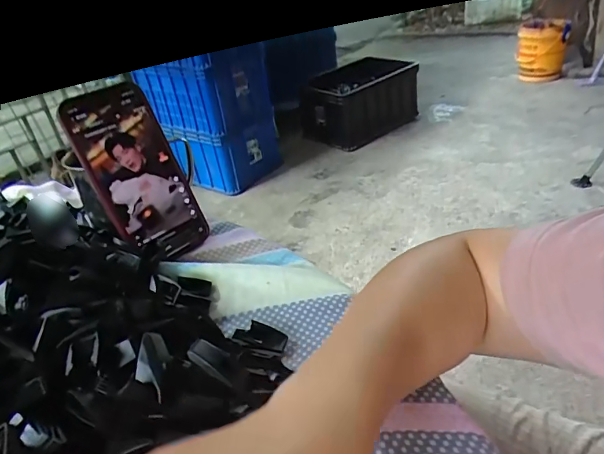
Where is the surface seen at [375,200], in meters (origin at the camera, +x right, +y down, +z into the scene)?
(0.338, -0.124, 2.109)

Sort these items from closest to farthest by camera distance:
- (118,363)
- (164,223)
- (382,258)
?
(118,363), (164,223), (382,258)

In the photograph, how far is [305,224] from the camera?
2.008 m

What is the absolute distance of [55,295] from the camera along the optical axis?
0.305 meters

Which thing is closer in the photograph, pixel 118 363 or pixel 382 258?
pixel 118 363

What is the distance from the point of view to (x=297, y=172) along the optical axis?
101.19 inches

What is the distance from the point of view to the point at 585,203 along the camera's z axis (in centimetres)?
193.9

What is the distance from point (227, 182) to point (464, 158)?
1273 millimetres

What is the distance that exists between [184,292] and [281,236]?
1.639 metres

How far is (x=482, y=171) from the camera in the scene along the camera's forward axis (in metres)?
2.176

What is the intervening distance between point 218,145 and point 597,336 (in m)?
2.253

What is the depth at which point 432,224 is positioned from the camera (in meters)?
1.933

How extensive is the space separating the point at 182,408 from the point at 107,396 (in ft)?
0.134

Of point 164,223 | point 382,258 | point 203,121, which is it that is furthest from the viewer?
point 203,121

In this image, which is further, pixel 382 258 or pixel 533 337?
pixel 382 258

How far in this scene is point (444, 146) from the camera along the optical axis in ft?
8.797

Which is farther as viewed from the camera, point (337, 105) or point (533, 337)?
point (337, 105)

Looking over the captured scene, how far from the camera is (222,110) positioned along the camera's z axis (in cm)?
234.6

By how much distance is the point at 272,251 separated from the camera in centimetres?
42.1

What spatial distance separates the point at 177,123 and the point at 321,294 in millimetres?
2423

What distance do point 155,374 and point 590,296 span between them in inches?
9.56

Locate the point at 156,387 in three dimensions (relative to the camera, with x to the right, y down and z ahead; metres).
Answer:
(-0.081, 0.089, 0.254)

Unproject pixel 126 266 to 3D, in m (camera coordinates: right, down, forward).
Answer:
(-0.140, 0.031, 0.364)
